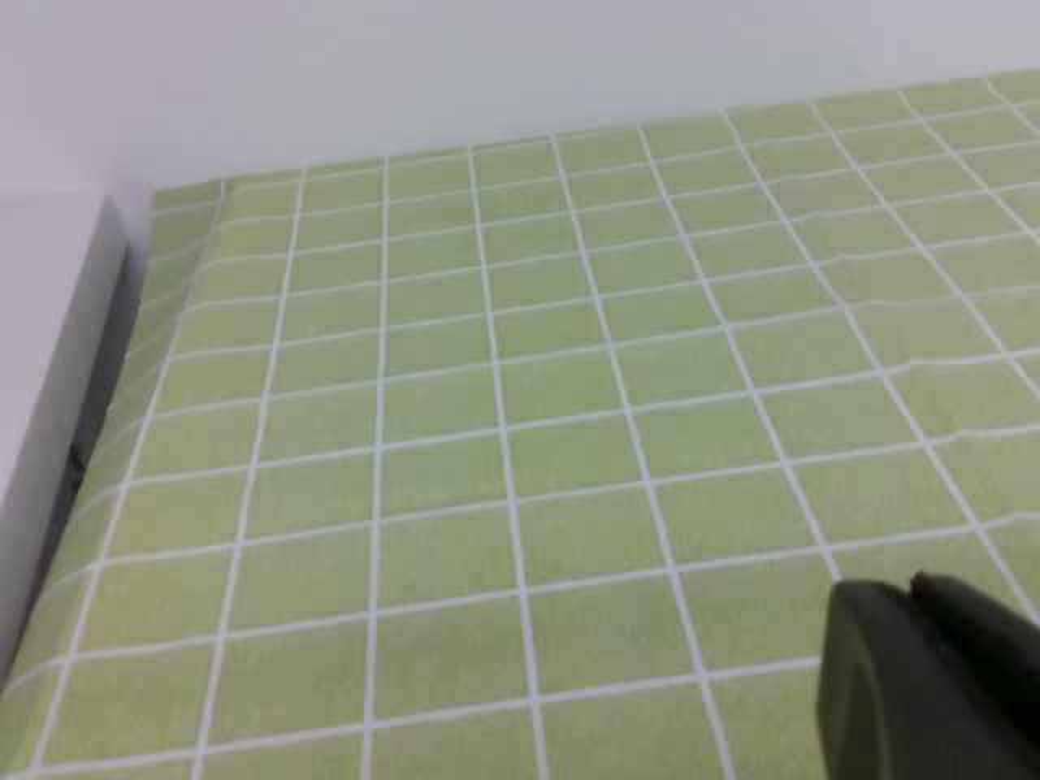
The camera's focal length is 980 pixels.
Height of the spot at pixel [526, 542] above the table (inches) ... 0.0
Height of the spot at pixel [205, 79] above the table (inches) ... 2.7
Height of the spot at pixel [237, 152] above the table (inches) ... 0.9
